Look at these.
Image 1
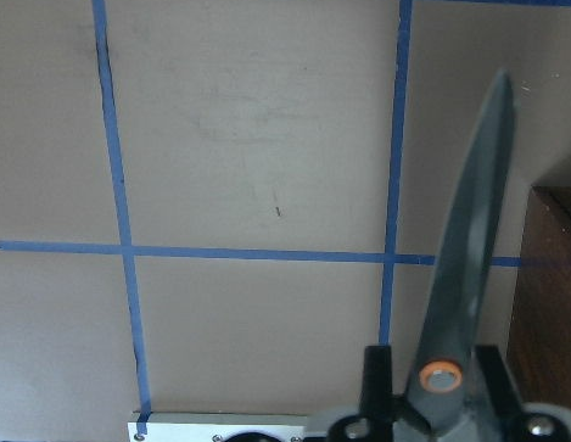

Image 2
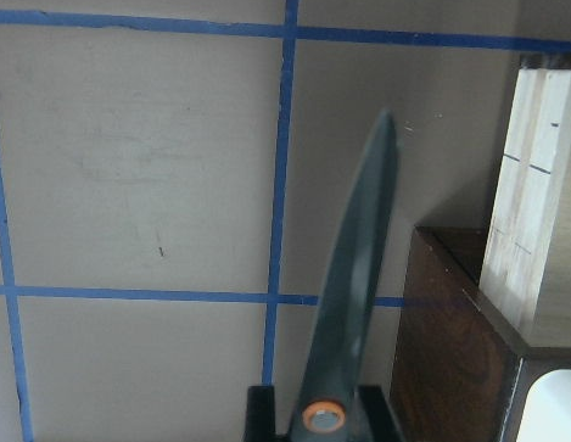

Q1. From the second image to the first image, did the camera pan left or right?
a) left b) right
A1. a) left

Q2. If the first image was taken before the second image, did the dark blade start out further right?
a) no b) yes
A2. b) yes

